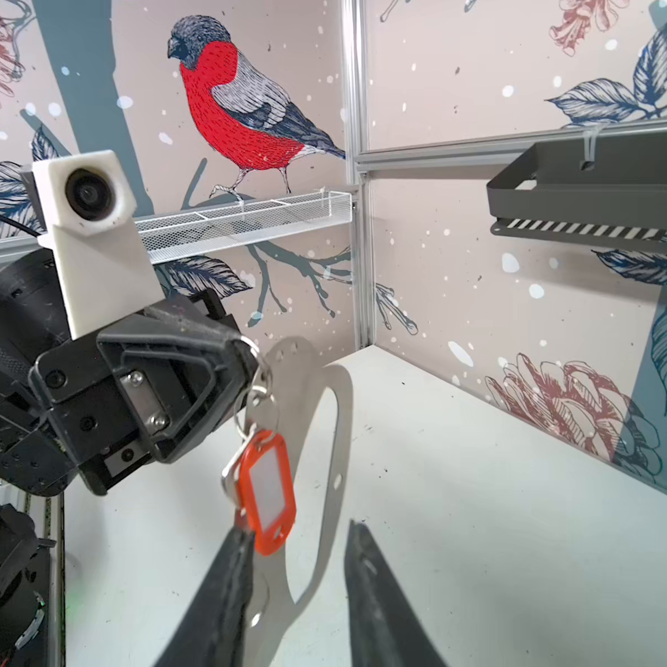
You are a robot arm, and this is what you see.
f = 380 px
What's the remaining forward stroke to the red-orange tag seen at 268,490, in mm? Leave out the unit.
32
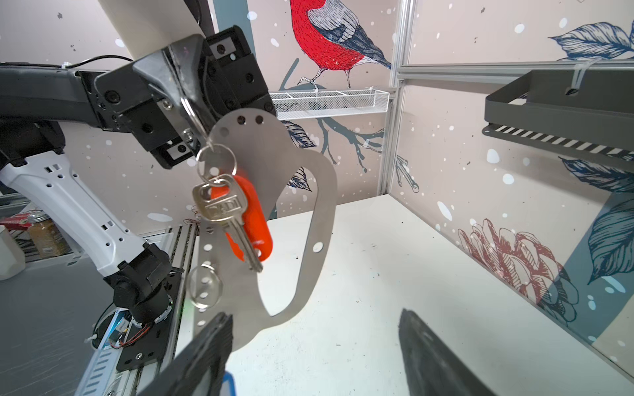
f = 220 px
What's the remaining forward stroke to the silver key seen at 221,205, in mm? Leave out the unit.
32
